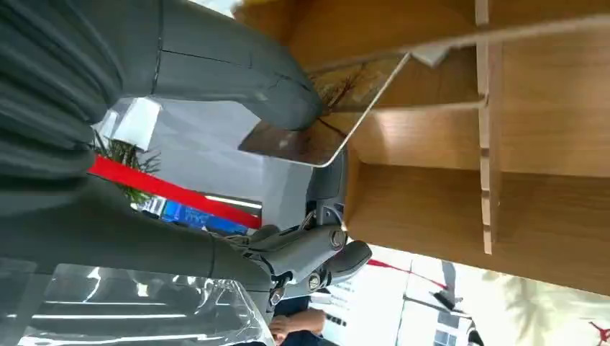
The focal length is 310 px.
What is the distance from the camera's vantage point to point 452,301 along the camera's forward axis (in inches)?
119.23
